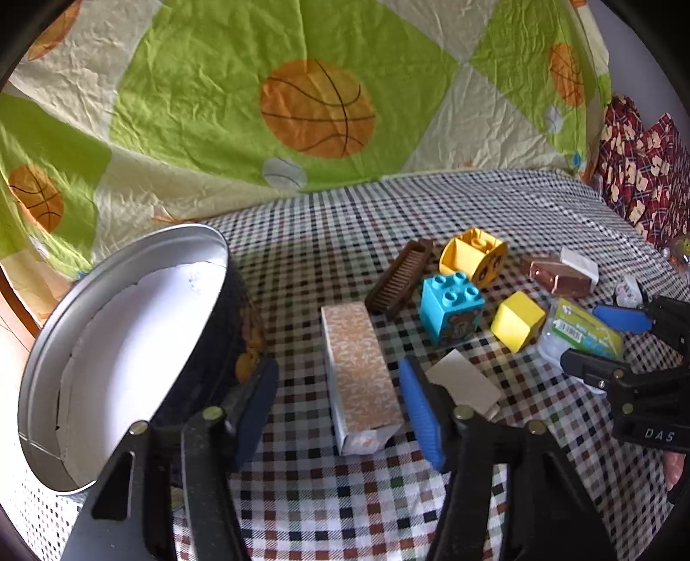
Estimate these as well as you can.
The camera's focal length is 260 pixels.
For a 1 centimeter opening, is the brown comb located at <399, 276> narrow enough?
[A] Yes [B] No
B
Which is closest to the camera between the tall orange-speckled box located at <359, 376> and the round black tin located at <129, 345>?
[A] the tall orange-speckled box [B] the round black tin
A
Give the depth of the brown comb located at <399, 276> relative to the camera.
[A] 20.8 centimeters [B] 14.7 centimeters [C] 10.3 centimeters [D] 7.3 centimeters
A
